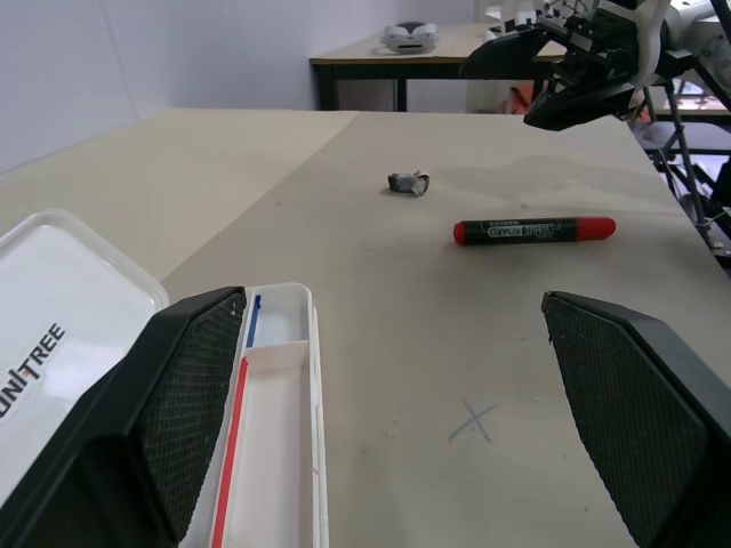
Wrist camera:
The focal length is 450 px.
What is the depth separation between the surface at (x=86, y=267) and the surface at (x=599, y=202), the farther of the two (inches)? It's 7.8 inches deeper.
Now determine: the surface at (x=498, y=191) or the surface at (x=475, y=394), which is farther from the camera? The surface at (x=498, y=191), it's more distant.
Can you measure the surface at (x=86, y=267) to the surface at (x=475, y=394) (inches)? Roughly 8.2 inches in a straight line.
